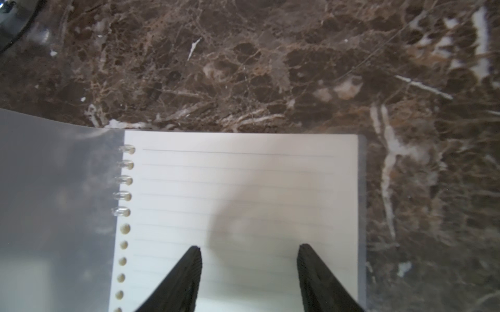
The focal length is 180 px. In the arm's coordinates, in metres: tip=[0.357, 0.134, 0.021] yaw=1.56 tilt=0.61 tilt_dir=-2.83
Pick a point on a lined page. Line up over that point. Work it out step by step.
Lined page: at (243, 195)
Spot straight below the gripper: (253, 246)
Offset right in the image: about -0.006 m
Offset up in the image: about 0.028 m
Image right, in the arm's axes = (cos(yaw), sin(yaw)) = (cos(1.56), sin(1.56)) = (0.011, 1.000)
Image up, in the arm's axes = (-sin(yaw), cos(yaw)) = (-1.000, 0.011)
Move = offset right * image right + offset up * image up = -0.006 * (0.011, 1.000) + 0.028 * (-1.000, 0.011) = (-0.028, -0.006) m
Target = tip + move = (0.357, 0.134) + (-0.028, -0.006) = (0.329, 0.128) m
Length of the move = sqrt((-0.028)^2 + (-0.006)^2) = 0.029 m
Lined up already (within 0.02 m)? 0.029 >= 0.02, so no
